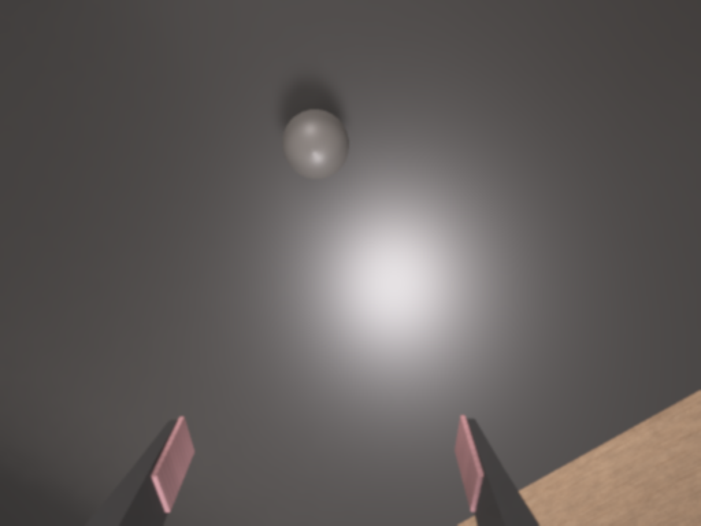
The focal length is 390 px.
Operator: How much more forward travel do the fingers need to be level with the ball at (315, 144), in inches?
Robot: ~9.2 in
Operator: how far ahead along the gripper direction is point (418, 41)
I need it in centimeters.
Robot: ~29.4 cm
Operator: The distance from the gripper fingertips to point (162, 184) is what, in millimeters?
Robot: ~338 mm
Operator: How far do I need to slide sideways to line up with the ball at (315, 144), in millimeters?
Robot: Left by 21 mm
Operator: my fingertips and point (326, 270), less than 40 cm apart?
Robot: Yes
